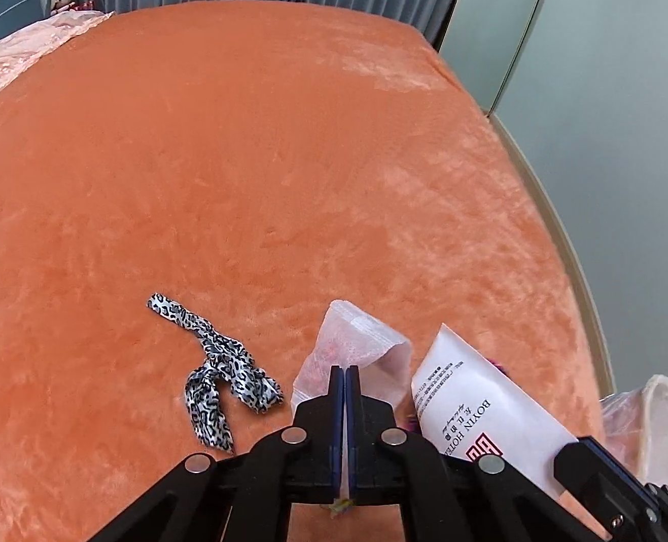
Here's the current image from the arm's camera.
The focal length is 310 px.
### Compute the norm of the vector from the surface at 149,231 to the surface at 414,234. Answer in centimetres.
23.9 centimetres.

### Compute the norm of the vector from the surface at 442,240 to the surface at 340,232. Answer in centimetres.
10.0 centimetres.

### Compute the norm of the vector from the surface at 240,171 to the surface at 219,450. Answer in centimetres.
24.7 centimetres.

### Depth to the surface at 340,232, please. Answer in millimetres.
270 millimetres.

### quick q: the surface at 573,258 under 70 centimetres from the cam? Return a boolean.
False

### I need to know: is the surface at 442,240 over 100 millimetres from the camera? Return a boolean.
True

